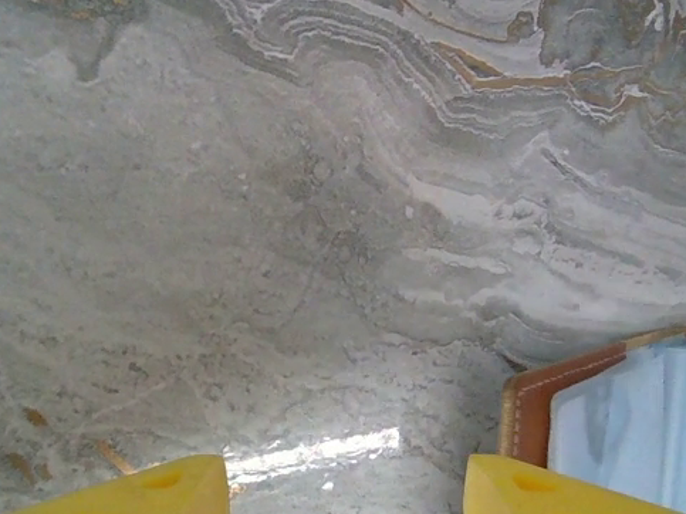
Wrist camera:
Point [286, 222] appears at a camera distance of 12 centimetres.
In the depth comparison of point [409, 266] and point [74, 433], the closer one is point [74, 433].
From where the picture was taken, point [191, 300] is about 11 centimetres away.
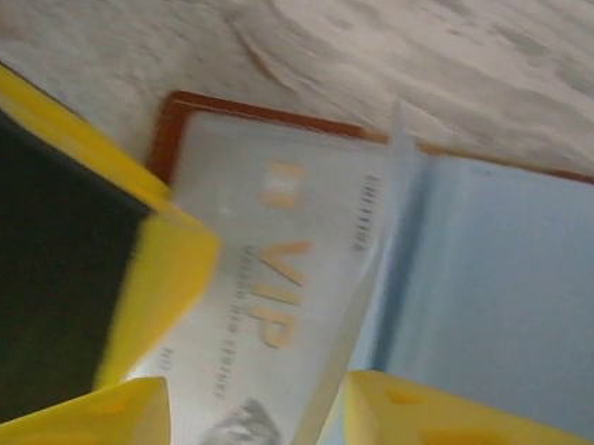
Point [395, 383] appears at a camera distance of 9 centimetres.
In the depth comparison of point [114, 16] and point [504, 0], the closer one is point [504, 0].
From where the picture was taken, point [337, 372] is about 14 centimetres away.
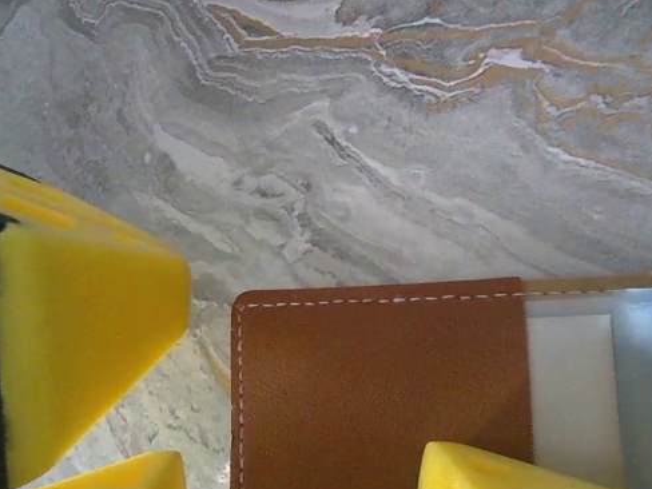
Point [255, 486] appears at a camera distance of 10 centimetres.
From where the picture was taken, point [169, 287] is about 9 centimetres away.
